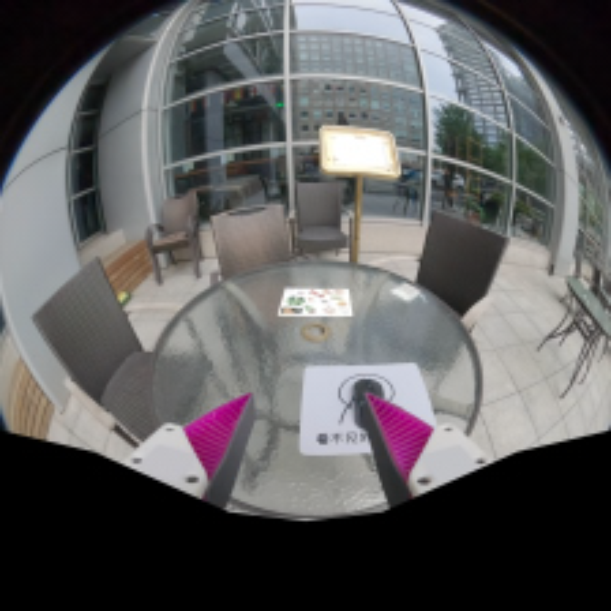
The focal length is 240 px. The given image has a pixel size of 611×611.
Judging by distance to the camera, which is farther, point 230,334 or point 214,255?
point 214,255

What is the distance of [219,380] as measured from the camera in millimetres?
496

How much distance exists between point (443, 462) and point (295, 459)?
1.158 ft

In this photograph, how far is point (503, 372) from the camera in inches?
49.47

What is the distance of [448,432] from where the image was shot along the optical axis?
0.287 feet

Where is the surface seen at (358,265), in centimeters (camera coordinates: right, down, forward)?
(21.6, -15.9, 95.6)

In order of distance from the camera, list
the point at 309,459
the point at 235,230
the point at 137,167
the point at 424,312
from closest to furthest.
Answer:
the point at 309,459 → the point at 424,312 → the point at 235,230 → the point at 137,167

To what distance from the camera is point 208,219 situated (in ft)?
10.12

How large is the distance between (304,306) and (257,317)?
0.14m

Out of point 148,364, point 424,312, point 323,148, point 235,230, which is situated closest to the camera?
point 424,312

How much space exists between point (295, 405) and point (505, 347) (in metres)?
2.00

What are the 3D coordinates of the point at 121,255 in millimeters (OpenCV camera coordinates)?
(-2316, -622, 2261)

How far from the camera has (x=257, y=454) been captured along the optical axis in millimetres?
355

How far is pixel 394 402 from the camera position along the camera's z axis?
432mm

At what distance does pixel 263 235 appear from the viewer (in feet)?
5.01

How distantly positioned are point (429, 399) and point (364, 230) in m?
2.83

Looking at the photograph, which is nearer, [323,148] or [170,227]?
[323,148]

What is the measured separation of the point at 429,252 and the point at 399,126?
2.12 meters

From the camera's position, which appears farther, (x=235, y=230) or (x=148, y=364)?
(x=235, y=230)

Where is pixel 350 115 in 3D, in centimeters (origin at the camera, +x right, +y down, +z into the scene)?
(53.4, -227.2, 215.2)

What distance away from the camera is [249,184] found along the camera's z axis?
9.140 ft

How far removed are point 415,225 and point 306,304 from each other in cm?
282.8

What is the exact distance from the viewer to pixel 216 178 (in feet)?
9.01
